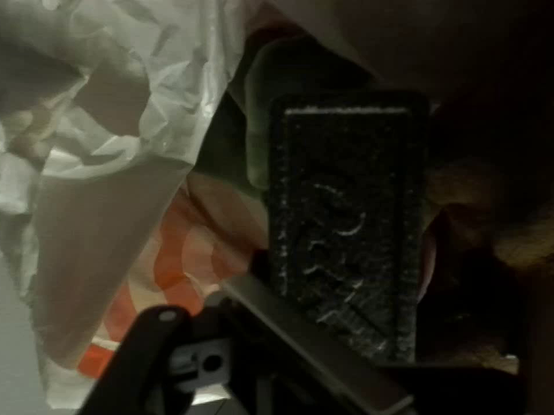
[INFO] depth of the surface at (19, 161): 0.191 meters.
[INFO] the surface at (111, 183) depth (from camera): 0.216 meters.
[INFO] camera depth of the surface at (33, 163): 0.194 meters.
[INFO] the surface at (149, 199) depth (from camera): 0.227 meters.
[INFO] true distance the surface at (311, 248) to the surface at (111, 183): 0.127 meters.
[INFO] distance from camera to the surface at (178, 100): 0.210 meters.
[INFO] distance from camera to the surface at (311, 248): 0.136 meters.
